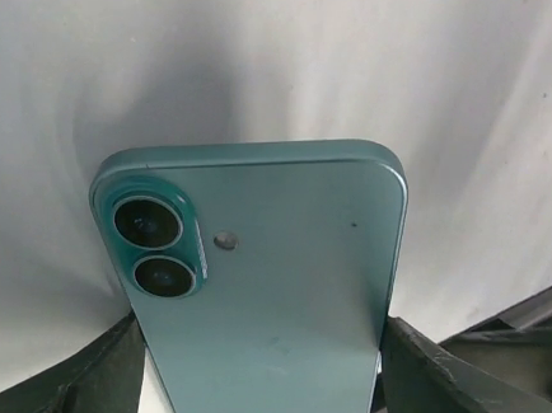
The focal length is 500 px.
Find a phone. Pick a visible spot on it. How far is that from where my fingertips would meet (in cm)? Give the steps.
Where the fingertips would meet: at (264, 328), depth ≈ 14.9 cm
Phone: at (266, 304), depth ≈ 13.4 cm
Forward = object depth - fingertip depth = 13.4 - 14.9 = -1.5 cm
Right of the fingertips ≈ 0.1 cm
Down from the fingertips ≈ -0.8 cm
Straight-line distance = √(forward² + right² + down²) = √((-1.5)² + 0.1² + (-0.8)²) = 1.7 cm
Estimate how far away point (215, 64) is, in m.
0.119
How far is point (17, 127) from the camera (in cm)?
10.0
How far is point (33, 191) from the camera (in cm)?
10.9
